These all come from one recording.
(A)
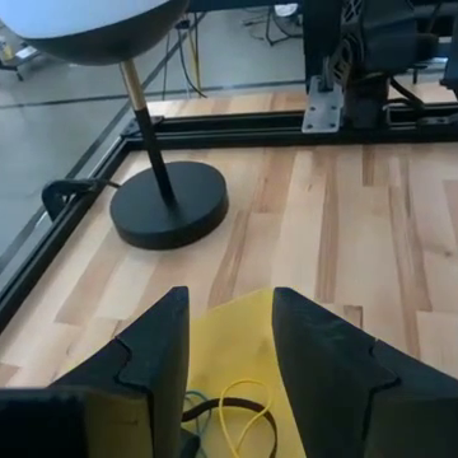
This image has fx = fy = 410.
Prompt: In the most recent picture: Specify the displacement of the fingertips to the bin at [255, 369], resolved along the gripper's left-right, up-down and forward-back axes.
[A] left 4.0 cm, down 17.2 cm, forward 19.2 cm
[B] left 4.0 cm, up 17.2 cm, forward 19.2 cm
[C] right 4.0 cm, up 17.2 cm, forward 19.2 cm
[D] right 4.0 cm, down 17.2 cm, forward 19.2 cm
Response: D

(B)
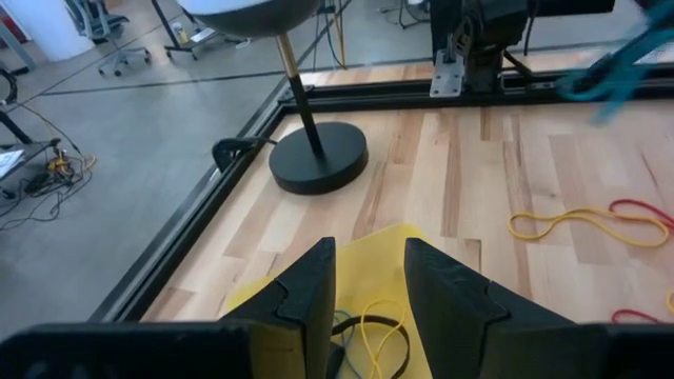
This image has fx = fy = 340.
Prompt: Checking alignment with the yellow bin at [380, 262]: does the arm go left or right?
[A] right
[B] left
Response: A

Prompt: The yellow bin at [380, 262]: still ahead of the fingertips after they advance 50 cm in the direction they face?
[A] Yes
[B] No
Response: B

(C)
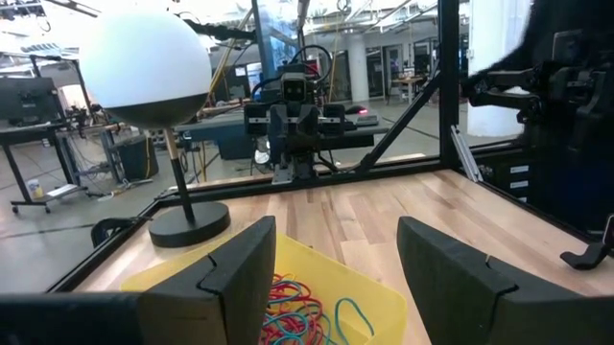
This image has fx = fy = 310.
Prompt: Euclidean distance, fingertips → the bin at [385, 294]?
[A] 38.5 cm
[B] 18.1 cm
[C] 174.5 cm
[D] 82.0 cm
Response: B

